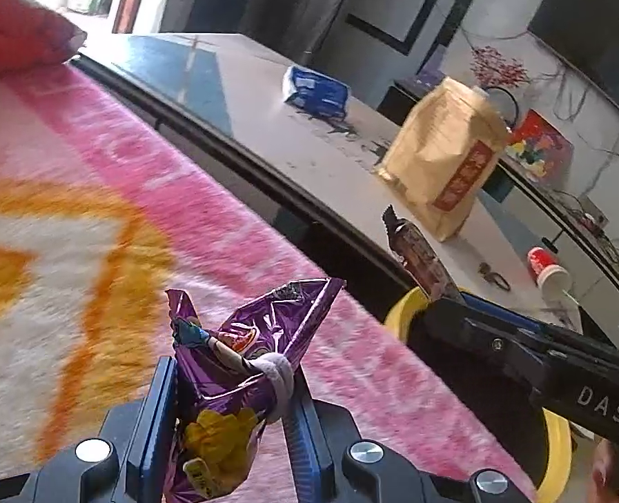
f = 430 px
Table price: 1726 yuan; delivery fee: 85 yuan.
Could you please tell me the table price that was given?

The table price given is 1726 yuan.

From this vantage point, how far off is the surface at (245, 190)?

710 millimeters.

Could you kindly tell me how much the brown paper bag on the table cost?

I can't tell from the photo.

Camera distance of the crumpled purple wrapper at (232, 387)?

97 millimeters.

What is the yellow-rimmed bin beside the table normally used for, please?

Holding rubbish.

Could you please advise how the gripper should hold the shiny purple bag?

Gently, without tearing it.

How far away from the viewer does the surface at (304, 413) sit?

92 millimeters.

